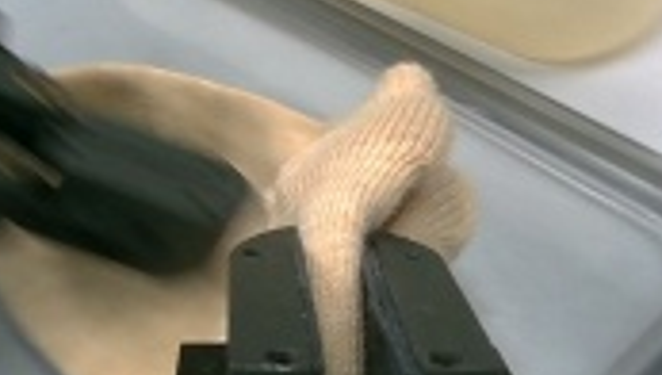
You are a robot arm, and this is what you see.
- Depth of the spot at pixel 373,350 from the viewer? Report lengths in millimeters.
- 92 mm
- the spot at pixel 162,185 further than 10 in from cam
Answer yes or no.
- no
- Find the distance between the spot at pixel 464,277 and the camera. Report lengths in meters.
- 0.18 m
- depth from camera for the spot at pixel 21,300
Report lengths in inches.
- 8 in
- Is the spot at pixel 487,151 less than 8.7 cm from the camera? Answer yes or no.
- no
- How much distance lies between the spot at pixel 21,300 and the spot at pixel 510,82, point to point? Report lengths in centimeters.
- 13 cm
